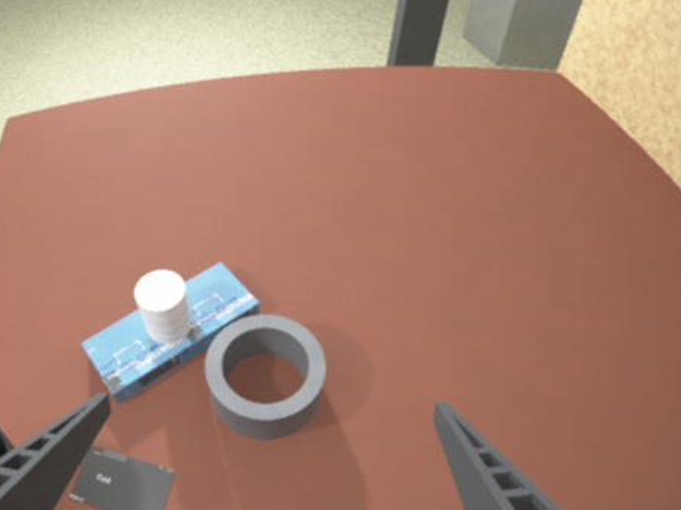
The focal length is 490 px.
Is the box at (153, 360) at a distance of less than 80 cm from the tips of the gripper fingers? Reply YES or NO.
YES
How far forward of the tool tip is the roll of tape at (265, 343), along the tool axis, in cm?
31.5 cm
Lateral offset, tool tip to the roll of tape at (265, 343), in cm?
Left: 3.1 cm
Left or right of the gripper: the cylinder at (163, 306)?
Left
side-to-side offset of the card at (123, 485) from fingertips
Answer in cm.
Left: 15.0 cm
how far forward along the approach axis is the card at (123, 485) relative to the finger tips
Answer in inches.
8.1 in
